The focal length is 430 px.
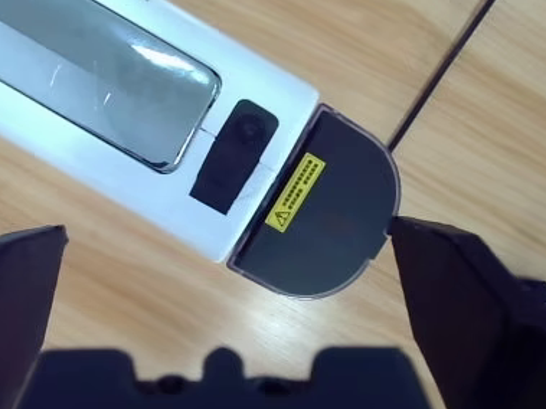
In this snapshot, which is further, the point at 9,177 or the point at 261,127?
the point at 9,177

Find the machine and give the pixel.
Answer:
(91,77)

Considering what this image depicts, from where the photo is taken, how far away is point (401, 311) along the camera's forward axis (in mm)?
418

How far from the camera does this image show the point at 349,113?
41.5 centimetres

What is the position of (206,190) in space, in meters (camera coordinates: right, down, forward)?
(-0.029, -0.006, 0.188)

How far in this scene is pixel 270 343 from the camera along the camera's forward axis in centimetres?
40.7

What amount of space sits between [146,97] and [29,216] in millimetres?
279

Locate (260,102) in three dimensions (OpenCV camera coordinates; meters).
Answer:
(-0.006, -0.044, 0.191)

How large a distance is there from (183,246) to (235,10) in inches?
8.68

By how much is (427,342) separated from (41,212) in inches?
15.18

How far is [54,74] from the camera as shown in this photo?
18.2 cm

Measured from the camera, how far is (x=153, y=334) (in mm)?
398

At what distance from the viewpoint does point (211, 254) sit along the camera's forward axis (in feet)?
0.67

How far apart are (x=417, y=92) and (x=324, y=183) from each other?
8.72 inches

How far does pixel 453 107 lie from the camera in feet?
1.38

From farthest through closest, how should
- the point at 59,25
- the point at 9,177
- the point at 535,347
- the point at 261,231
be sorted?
1. the point at 9,177
2. the point at 261,231
3. the point at 59,25
4. the point at 535,347

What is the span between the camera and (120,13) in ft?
0.62

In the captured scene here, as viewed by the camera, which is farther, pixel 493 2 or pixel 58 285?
pixel 493 2
